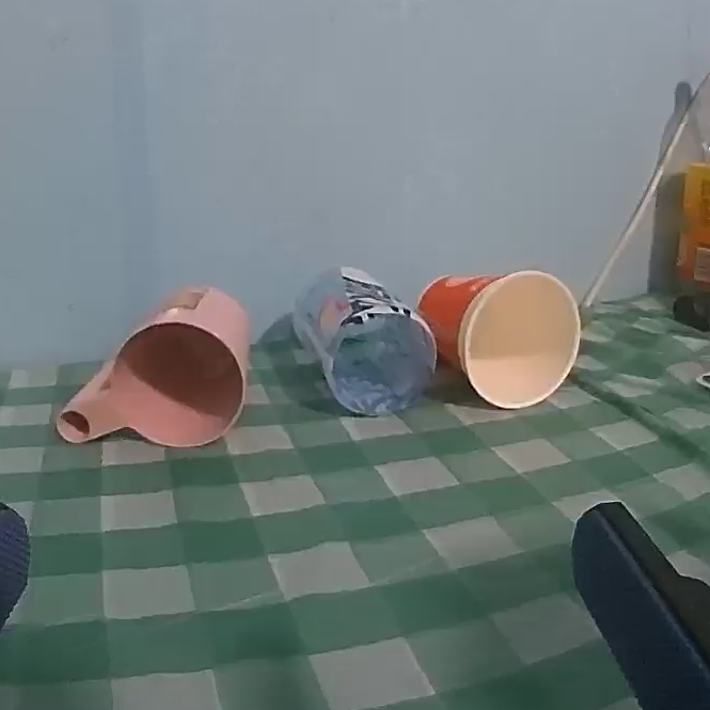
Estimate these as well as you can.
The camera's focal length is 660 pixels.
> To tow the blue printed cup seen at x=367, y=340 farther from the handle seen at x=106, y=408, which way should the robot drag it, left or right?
right
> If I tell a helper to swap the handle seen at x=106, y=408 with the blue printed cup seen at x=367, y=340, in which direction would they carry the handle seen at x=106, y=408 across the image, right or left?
right
